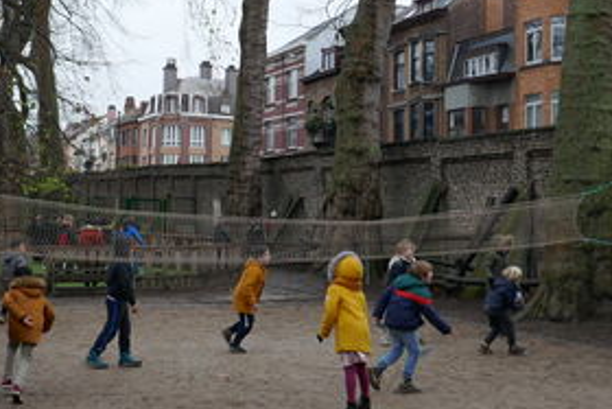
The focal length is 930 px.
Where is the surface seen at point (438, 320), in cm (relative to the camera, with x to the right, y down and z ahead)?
(138, 121, 991)

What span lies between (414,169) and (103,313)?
9797mm

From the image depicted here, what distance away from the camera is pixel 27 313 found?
9068 mm

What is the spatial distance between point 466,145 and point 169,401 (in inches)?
533

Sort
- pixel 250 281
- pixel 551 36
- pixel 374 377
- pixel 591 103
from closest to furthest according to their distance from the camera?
pixel 374 377
pixel 250 281
pixel 591 103
pixel 551 36

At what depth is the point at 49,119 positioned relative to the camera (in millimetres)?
22784

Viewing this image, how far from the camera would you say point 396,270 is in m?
11.9

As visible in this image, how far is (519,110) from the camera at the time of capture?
38242mm

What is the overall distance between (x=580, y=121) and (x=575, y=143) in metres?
0.37

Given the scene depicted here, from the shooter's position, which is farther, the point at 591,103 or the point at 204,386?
the point at 591,103

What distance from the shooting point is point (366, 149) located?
20.3m

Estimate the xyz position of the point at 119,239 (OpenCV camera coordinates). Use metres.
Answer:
(-2.44, 0.45, 12.00)

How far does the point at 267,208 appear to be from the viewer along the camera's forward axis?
104 ft

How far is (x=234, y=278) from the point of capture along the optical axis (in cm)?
2140

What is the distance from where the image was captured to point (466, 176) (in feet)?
70.5

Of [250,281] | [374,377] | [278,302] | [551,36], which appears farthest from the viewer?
[551,36]

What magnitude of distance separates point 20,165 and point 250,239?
26.9 feet

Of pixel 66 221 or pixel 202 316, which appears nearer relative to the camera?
pixel 66 221

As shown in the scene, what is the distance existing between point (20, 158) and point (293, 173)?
11129mm

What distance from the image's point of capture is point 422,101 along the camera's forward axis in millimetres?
45263

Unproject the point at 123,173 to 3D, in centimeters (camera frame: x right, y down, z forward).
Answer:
(-851, -143, 4277)

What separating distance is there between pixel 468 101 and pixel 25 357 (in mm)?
34048

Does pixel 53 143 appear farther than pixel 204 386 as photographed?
Yes
